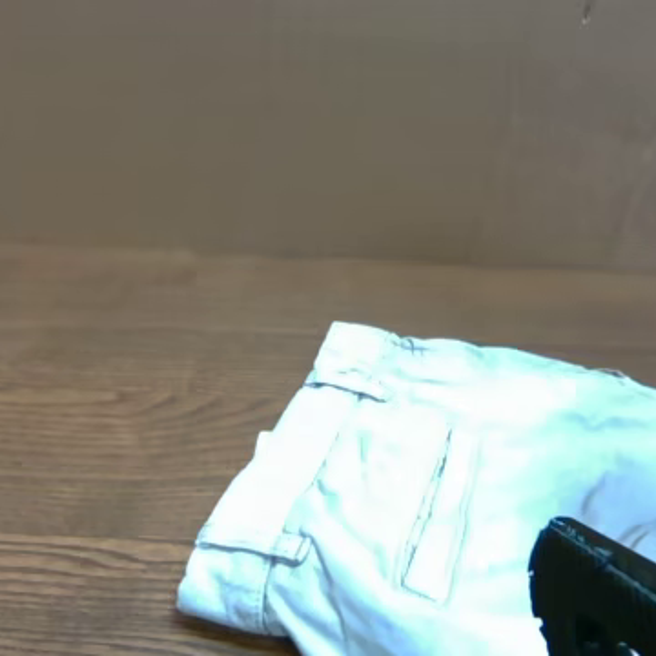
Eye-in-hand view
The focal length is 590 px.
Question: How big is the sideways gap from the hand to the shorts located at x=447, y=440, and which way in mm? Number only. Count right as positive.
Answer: 105

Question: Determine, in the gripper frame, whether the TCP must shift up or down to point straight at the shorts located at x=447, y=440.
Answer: down

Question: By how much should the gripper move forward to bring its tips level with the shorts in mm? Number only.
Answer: 196

